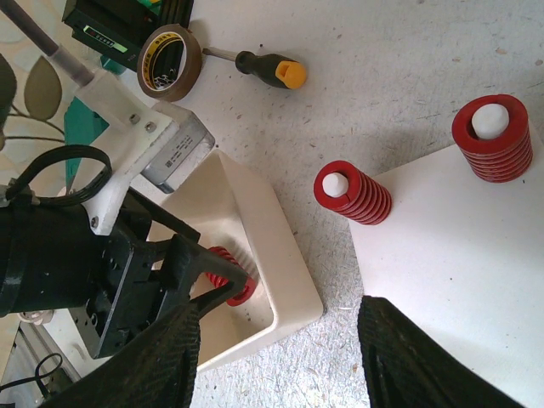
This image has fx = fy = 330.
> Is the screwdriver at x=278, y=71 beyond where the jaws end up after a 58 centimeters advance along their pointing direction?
No.
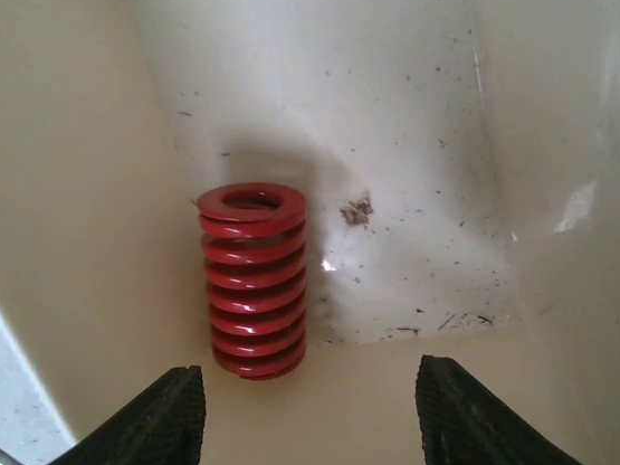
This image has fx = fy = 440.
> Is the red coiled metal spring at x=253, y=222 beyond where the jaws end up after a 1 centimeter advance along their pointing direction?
Yes.
